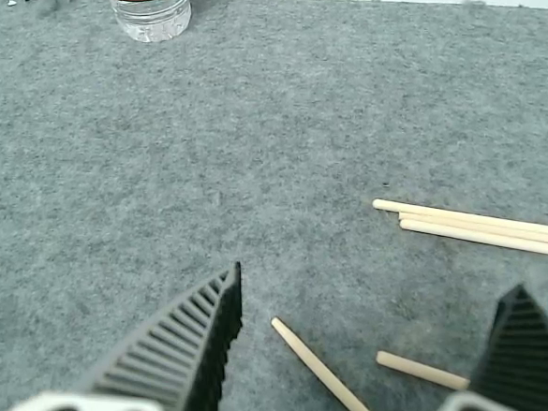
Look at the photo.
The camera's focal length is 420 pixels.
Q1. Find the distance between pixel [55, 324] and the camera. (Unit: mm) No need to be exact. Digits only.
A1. 200

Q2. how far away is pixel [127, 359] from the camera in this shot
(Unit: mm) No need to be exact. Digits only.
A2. 84

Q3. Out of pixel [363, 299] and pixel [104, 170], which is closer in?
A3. pixel [363, 299]

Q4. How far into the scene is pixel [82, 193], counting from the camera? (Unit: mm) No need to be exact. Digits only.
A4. 248

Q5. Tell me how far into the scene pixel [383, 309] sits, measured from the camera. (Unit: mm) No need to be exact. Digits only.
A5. 199

